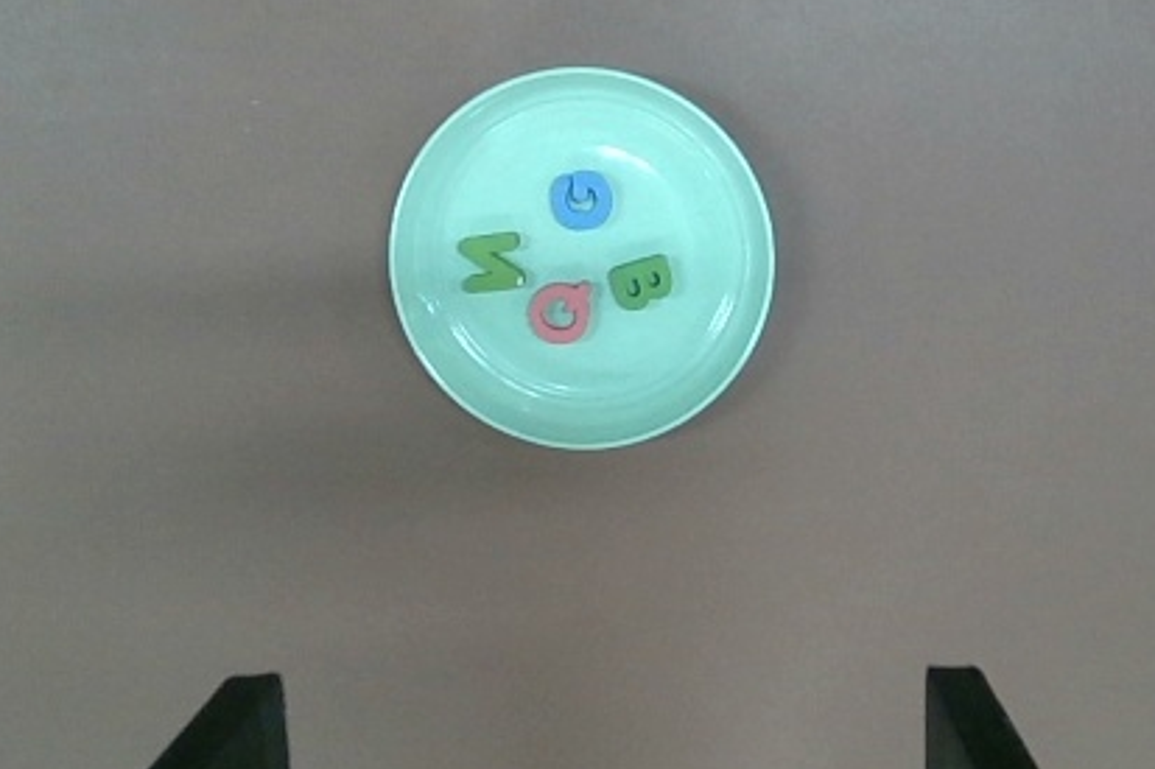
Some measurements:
The light green plate: how wide? Answer: approx. 20.0 centimetres
